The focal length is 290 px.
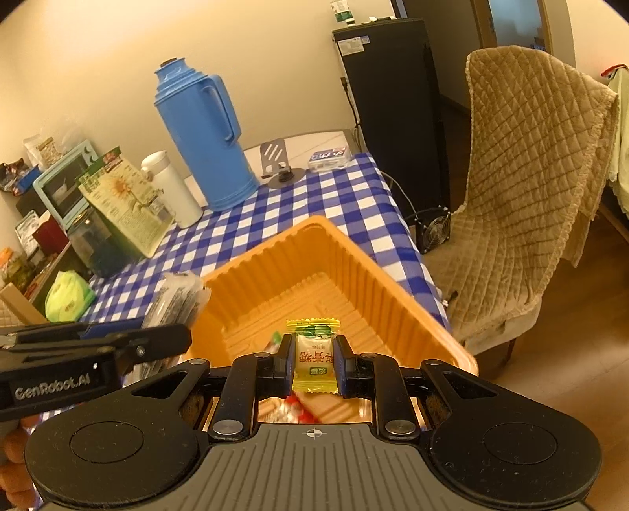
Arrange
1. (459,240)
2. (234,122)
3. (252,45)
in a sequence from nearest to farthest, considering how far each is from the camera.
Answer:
(234,122), (459,240), (252,45)

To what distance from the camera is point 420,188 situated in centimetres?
103.8

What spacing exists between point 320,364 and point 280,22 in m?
1.268

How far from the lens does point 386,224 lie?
420 mm

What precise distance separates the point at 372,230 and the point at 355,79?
2.148ft

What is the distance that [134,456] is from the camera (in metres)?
0.041

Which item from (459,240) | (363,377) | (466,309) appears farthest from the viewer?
(459,240)

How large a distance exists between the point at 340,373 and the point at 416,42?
99.8 cm

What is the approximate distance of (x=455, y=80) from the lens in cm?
230.5

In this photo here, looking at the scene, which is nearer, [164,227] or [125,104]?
[164,227]

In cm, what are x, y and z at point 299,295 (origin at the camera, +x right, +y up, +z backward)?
(-1.9, -2.9, -37.5)

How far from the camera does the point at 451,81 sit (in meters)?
2.400

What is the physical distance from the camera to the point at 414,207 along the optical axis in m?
1.078

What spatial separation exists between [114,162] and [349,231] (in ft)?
2.016

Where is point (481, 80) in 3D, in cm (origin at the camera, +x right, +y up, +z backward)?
(42.0, 48.1, -53.4)

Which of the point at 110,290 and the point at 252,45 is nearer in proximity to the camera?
the point at 110,290

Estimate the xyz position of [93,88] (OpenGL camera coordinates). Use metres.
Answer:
(-1.083, 0.903, -0.918)

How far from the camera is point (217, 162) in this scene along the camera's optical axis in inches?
22.24

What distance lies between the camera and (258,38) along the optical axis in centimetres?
89.6

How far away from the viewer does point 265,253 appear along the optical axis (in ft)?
1.185

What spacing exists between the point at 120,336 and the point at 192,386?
76 mm

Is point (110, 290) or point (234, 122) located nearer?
point (234, 122)

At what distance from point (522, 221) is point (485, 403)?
0.732m
